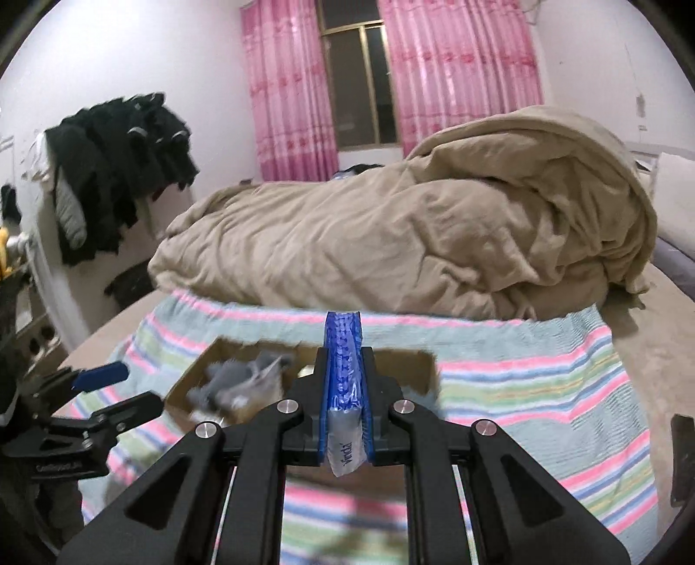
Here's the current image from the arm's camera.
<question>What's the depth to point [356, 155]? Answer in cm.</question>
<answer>258.5 cm</answer>
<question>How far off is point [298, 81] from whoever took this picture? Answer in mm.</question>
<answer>2181 mm</answer>
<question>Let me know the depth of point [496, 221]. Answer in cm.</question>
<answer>33.3 cm</answer>
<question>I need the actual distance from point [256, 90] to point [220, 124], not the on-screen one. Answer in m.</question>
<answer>0.683 m</answer>
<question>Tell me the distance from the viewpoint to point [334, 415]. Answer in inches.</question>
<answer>3.4 in</answer>
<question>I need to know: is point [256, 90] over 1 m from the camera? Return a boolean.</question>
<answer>true</answer>
